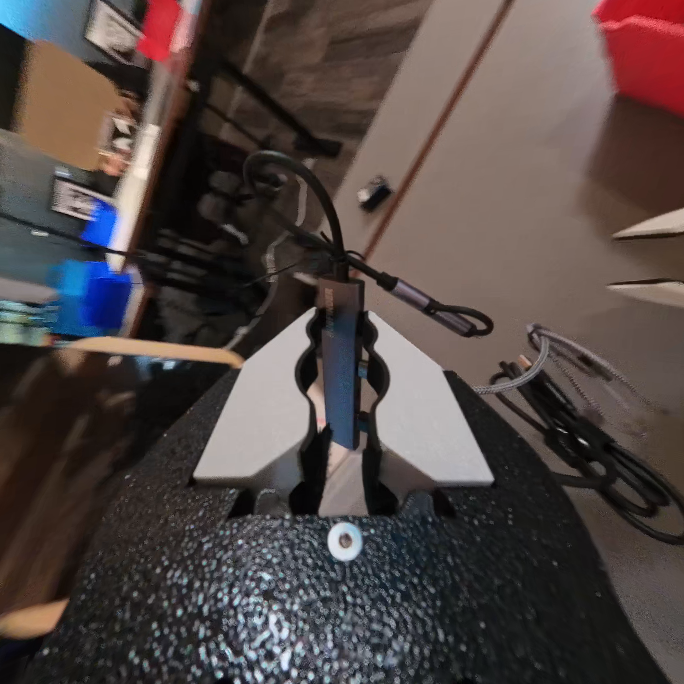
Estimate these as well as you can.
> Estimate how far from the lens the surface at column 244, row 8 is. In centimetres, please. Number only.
301.9
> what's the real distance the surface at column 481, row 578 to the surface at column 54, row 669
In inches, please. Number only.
2.5
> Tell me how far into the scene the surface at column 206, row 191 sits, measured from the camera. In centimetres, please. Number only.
157.3
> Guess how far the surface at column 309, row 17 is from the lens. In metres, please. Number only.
2.270
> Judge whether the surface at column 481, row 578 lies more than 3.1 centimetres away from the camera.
Yes.
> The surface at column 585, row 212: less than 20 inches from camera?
Yes.
